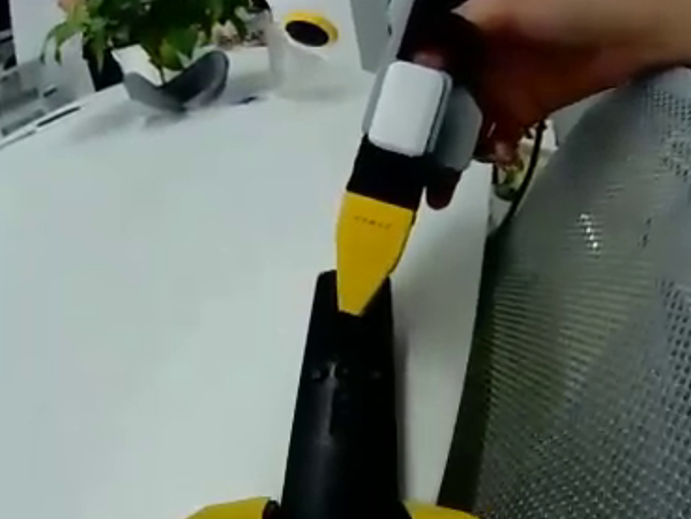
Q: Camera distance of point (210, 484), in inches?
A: Around 4.8 inches.
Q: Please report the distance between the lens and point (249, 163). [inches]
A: Around 14.2 inches.
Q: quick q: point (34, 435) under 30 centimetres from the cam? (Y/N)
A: Y.
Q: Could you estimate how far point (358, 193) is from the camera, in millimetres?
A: Around 145 millimetres.
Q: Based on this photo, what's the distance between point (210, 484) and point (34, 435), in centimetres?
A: Around 9.6 centimetres.
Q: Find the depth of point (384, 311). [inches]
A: Around 6.9 inches.
